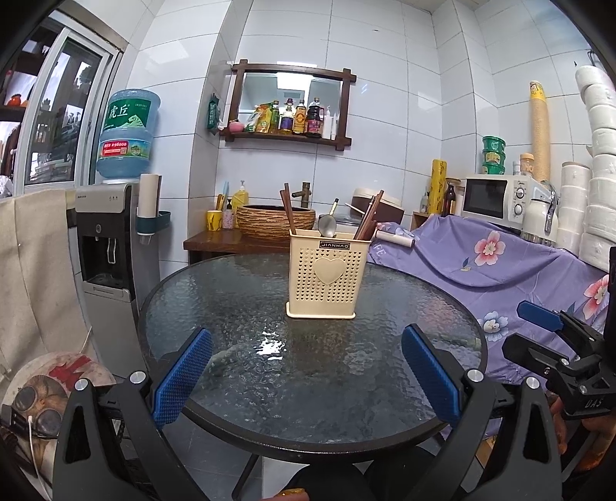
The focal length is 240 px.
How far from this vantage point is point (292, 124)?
3.909 ft

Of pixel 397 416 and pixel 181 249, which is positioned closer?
pixel 397 416

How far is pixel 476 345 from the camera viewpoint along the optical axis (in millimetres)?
358

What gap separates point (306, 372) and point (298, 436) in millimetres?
107

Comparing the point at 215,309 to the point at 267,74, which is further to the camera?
the point at 267,74

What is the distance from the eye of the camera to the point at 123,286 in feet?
2.430

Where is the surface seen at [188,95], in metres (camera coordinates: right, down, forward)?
(-0.554, -0.762, 0.799)

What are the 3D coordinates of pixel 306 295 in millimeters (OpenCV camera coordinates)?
(-2, 66, 429)

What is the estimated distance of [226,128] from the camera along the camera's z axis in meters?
1.169

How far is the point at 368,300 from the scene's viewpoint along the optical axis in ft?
1.801

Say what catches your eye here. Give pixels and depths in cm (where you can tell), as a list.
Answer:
- water dispenser (107, 239)
- cream utensil holder (325, 279): 42.0 cm
- metal spoon (327, 225): 42.1 cm
- round glass table (239, 293)
- purple floral cloth (501, 263): 69.4 cm

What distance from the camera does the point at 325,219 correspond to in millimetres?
421

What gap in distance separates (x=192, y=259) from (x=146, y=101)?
771 mm

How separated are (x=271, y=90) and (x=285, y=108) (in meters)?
0.196

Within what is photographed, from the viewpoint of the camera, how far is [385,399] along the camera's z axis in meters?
0.249

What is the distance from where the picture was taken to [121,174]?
2.287 ft

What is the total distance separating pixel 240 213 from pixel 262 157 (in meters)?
0.486

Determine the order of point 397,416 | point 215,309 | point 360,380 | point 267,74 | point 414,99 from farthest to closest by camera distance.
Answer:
point 414,99
point 267,74
point 215,309
point 360,380
point 397,416
